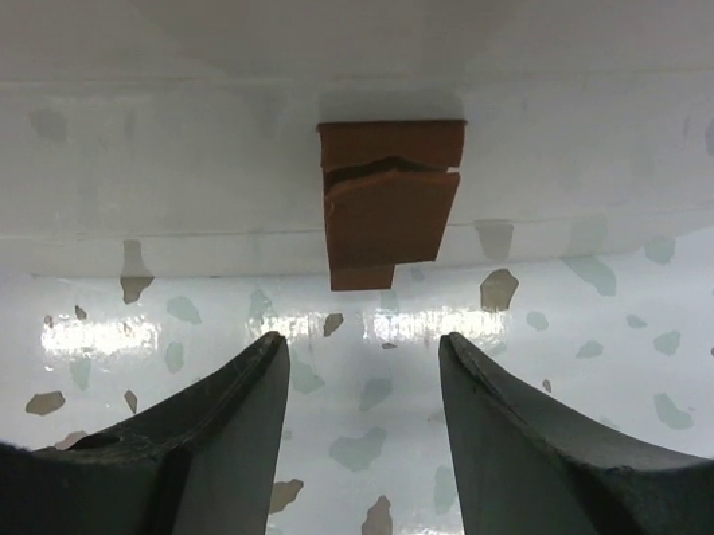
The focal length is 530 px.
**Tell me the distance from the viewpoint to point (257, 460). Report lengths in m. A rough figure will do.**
0.11 m

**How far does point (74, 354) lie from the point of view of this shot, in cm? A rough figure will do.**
20 cm

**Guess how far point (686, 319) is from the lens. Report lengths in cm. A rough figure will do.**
21 cm

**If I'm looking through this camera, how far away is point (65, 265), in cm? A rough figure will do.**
18 cm

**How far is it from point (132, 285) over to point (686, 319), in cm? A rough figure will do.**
22 cm

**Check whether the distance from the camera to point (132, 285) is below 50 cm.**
yes

